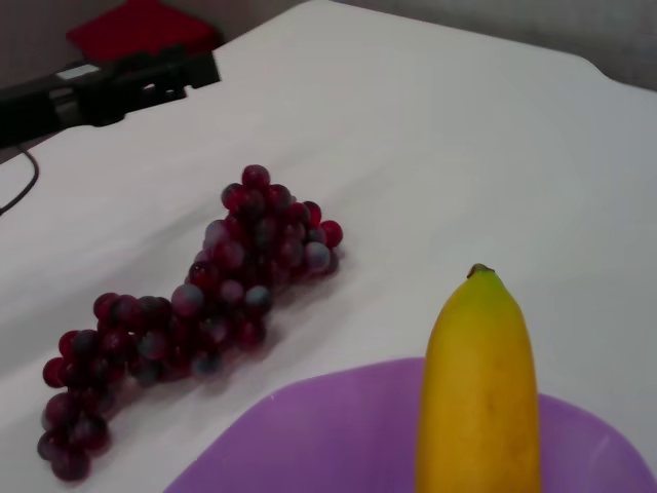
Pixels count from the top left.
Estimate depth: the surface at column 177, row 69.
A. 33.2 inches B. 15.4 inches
B
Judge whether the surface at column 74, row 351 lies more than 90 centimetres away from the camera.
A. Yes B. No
B
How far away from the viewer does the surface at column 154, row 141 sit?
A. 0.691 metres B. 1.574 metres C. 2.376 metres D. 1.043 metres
A
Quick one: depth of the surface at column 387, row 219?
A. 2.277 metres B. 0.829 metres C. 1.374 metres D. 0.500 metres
D
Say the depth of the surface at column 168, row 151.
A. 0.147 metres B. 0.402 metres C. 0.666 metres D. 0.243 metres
C
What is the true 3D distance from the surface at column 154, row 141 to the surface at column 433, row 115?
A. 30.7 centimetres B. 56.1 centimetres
A
